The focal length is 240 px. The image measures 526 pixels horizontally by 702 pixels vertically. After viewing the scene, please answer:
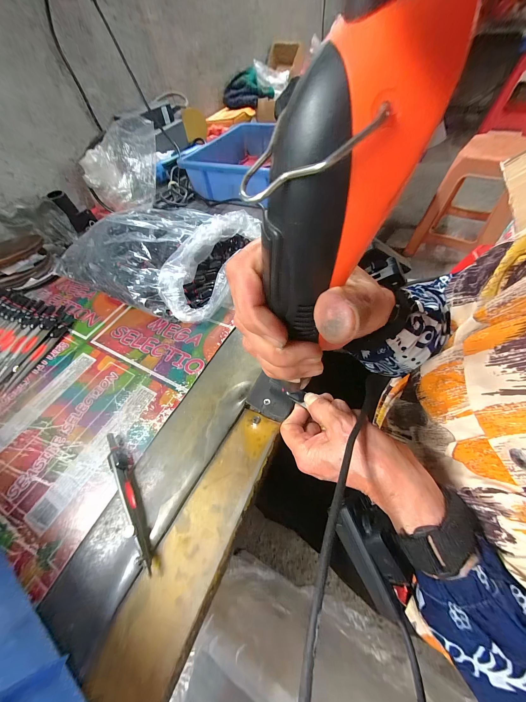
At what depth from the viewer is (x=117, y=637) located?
173mm

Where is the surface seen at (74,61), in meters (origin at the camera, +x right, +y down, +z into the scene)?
(-0.369, -0.566, 0.465)

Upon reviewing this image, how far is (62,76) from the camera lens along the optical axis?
0.463 metres

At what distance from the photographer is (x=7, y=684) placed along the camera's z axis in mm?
128

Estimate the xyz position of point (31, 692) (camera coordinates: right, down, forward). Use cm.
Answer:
(-13.1, 19.3, 13.5)

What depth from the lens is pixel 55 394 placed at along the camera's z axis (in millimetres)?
297

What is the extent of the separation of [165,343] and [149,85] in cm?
78.1

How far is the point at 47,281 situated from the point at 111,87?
0.486m

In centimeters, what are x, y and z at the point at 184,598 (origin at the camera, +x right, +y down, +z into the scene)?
(-6.0, 18.8, 18.1)

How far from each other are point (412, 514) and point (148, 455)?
0.767ft

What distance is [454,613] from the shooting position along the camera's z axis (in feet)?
0.464

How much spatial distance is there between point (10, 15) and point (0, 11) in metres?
0.012

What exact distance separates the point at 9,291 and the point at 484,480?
2.232 ft

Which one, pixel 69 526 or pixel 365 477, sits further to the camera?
pixel 69 526

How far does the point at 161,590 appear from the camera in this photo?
0.609 ft

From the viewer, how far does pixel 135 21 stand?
0.547 metres

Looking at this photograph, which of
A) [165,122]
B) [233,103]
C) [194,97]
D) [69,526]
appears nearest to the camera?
[69,526]

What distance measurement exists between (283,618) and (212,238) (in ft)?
1.889

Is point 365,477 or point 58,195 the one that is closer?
point 365,477

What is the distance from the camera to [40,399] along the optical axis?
295 mm

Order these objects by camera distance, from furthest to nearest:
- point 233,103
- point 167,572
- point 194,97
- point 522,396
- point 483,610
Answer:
point 233,103 → point 194,97 → point 167,572 → point 522,396 → point 483,610

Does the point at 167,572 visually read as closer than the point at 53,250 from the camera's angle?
Yes

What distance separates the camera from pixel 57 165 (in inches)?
19.88
